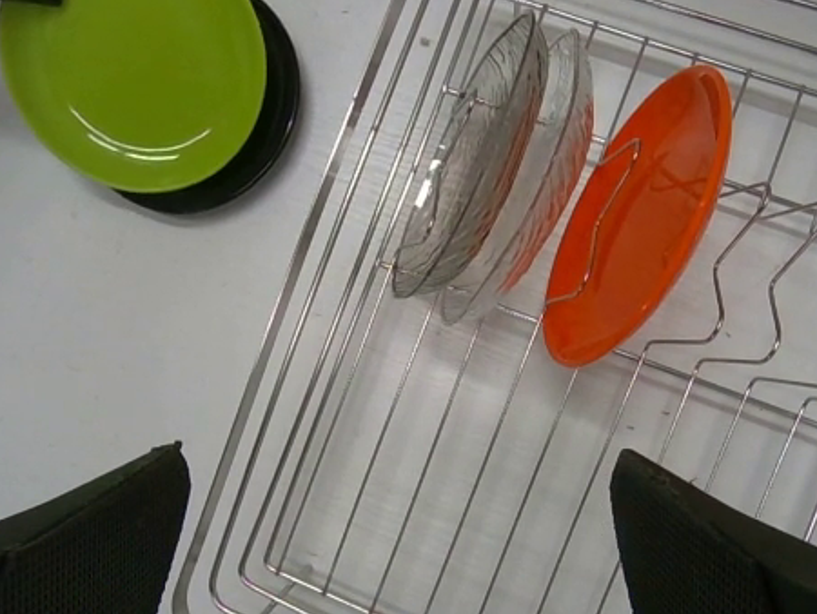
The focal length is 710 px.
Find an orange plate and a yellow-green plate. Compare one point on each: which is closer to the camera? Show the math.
Orange plate: pixel (610, 278), depth ~ 34.2 cm
Yellow-green plate: pixel (138, 79), depth ~ 42.8 cm
Compare the depths: 34.2 < 42.8
Closer: orange plate
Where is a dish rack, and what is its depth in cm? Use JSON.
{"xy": [400, 560], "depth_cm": 43.9}
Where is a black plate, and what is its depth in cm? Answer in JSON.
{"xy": [264, 148], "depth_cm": 43.5}
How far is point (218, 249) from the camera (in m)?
0.457
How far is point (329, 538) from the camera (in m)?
0.445
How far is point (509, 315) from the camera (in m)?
0.431
